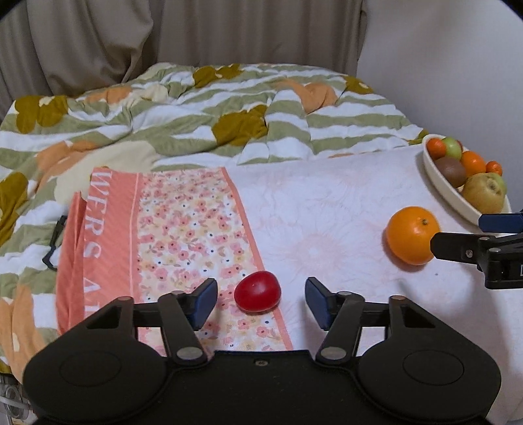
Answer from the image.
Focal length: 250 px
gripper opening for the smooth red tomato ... 3.5 centimeters
